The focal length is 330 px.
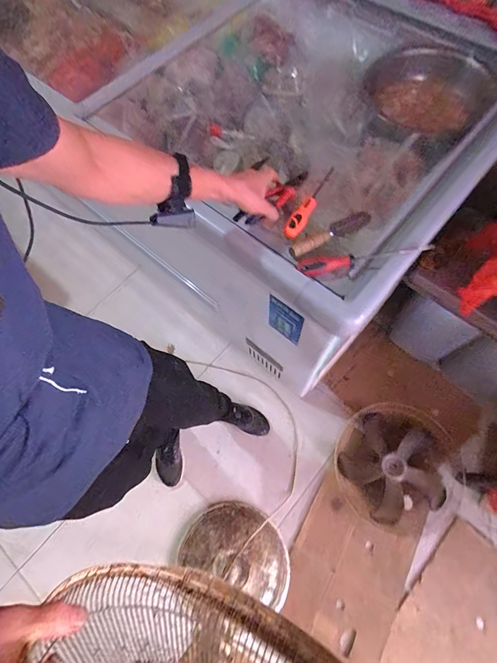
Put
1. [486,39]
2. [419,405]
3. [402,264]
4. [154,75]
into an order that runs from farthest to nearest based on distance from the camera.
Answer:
[419,405]
[154,75]
[486,39]
[402,264]

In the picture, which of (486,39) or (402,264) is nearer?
(402,264)

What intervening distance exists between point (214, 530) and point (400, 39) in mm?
1707

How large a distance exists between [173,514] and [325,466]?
22.11 inches

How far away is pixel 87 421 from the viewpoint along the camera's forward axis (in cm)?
46.5

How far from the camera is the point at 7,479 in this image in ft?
1.282

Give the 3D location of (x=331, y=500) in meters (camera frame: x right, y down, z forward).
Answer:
(0.291, 0.594, 1.177)

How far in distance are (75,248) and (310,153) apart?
3.699 ft

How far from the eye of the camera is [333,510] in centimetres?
116.7

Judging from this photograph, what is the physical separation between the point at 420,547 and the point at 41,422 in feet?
4.016

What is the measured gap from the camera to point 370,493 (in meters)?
1.149

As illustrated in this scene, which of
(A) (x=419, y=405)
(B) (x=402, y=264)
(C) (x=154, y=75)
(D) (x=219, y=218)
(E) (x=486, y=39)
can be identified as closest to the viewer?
(B) (x=402, y=264)

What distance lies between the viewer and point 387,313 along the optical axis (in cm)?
121.4

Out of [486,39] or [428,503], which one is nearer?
[486,39]

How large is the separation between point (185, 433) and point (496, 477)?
3.449 ft

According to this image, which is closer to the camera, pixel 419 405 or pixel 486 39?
pixel 486 39

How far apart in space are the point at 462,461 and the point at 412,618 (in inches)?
19.77

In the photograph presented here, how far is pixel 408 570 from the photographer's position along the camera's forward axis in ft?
3.485

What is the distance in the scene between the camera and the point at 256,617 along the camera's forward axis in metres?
0.528

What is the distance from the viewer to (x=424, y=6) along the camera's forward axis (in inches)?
35.48

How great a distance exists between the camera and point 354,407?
1.276 meters

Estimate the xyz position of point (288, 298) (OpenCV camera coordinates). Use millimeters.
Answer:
(82, -68, 683)

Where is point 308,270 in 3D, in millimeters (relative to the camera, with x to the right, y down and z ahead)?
(115, -117, 638)
